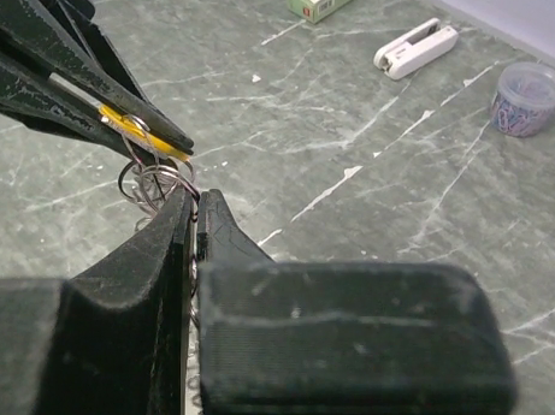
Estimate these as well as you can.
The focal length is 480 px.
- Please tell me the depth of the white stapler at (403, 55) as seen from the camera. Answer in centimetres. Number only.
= 55.9
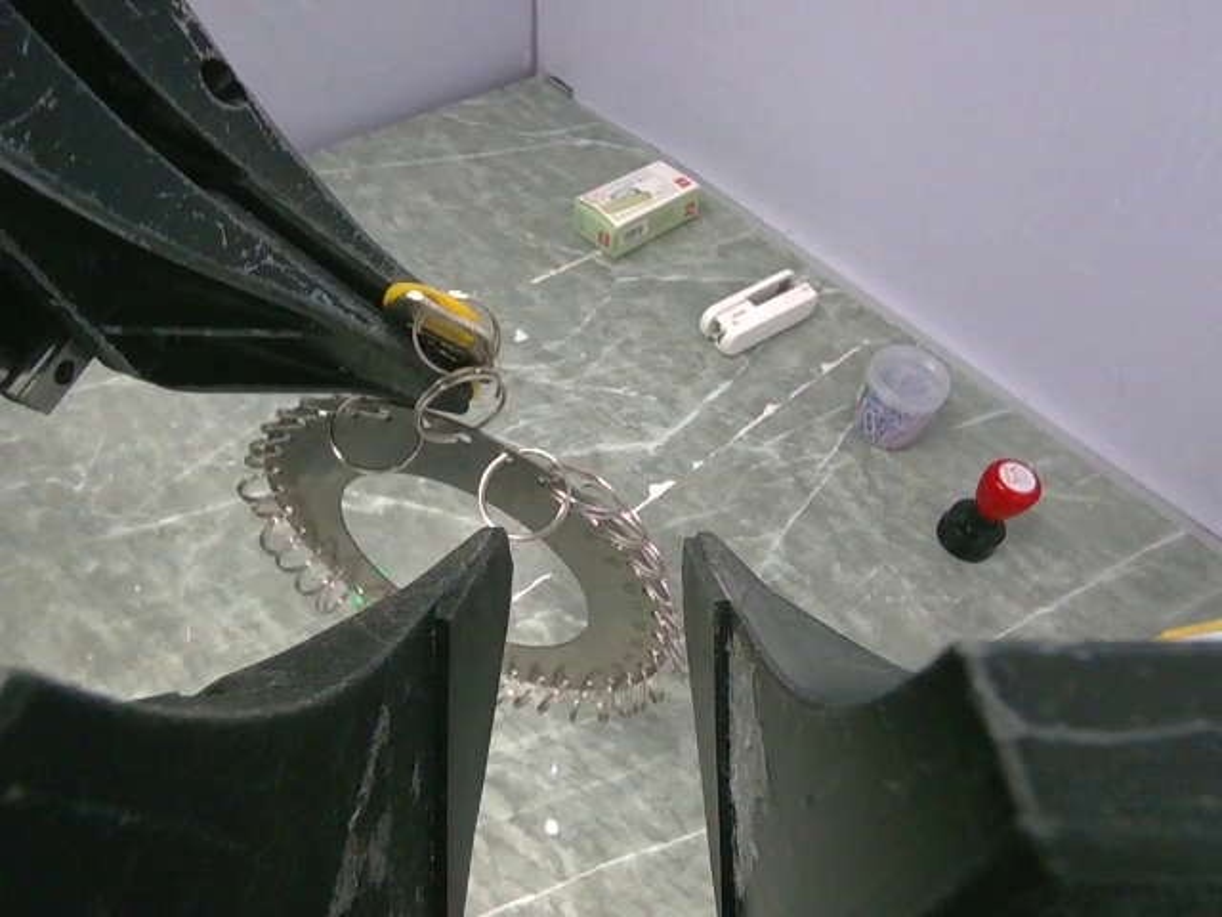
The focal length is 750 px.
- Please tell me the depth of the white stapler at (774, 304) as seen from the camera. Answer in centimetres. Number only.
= 61.7
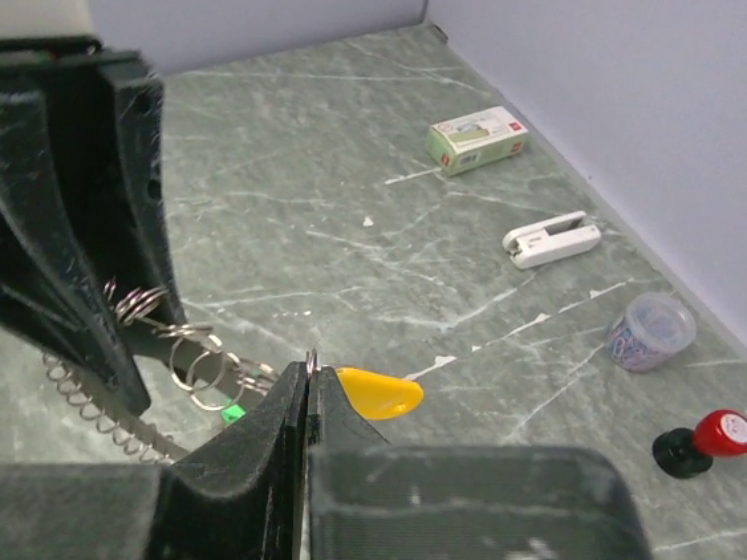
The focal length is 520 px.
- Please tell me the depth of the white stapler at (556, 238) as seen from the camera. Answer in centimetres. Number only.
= 54.7
